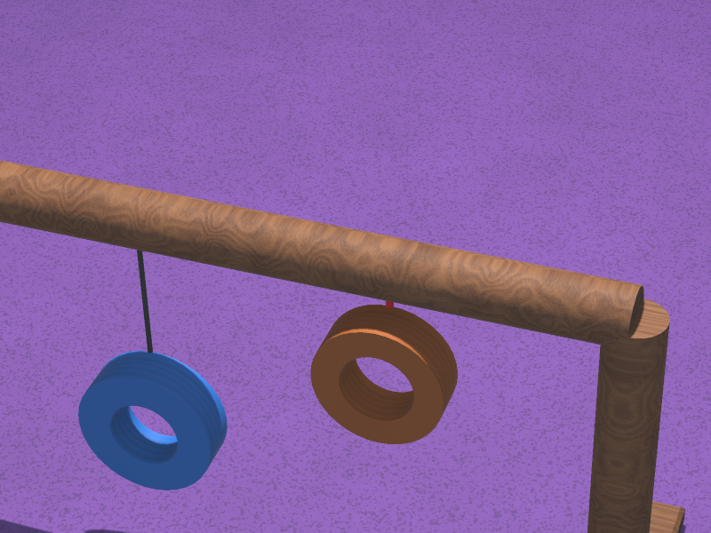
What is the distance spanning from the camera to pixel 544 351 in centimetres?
99.5

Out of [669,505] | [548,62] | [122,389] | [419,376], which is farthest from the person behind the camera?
[548,62]

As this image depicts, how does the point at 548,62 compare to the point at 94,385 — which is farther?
the point at 548,62

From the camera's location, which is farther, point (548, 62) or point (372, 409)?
point (548, 62)

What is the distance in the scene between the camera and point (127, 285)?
1.048 meters

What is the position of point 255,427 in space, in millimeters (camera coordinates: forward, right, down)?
(952, -49, 80)

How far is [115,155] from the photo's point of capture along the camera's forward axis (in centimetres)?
115.4

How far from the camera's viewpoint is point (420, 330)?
0.764 m

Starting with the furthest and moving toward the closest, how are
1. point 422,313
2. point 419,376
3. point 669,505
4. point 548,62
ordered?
1. point 548,62
2. point 422,313
3. point 669,505
4. point 419,376

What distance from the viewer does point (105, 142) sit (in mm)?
1166

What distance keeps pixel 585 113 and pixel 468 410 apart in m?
0.290

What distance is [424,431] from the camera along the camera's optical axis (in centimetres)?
77.7

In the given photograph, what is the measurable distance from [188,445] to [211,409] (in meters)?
0.019

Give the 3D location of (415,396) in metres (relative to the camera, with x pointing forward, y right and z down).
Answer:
(0.768, 0.024, 0.052)

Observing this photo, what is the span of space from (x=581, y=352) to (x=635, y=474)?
236 mm

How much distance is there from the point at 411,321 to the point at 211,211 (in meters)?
0.091

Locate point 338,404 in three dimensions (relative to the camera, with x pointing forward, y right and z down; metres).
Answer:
(0.785, -0.007, 0.056)

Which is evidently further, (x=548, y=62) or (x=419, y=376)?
(x=548, y=62)

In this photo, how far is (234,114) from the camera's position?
46.82 inches

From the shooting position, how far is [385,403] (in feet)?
2.592

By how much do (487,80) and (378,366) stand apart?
29.2 cm

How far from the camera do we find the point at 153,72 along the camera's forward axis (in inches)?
48.50

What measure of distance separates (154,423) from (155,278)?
0.121 m
